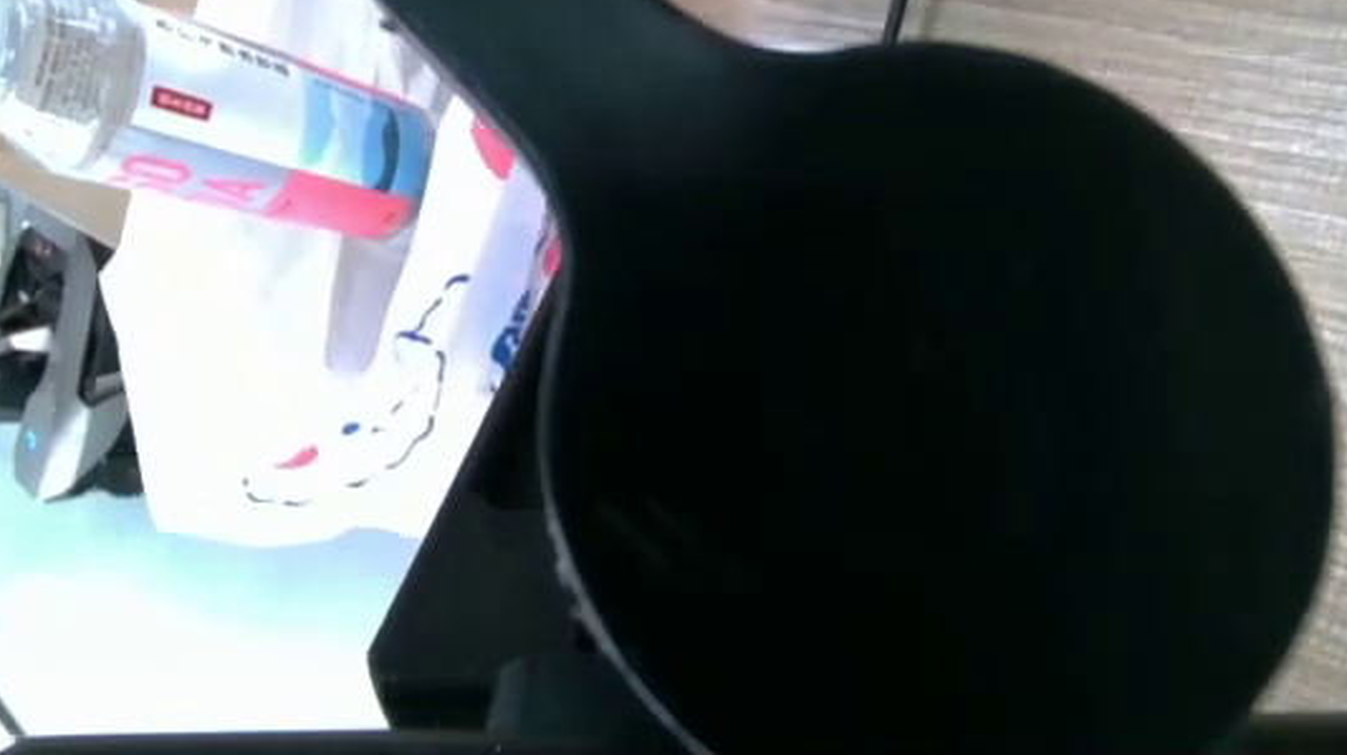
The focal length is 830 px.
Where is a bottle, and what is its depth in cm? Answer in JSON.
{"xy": [140, 99], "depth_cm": 22.6}
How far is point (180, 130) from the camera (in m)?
0.236
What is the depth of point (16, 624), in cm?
195.5
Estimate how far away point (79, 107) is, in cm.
21.9
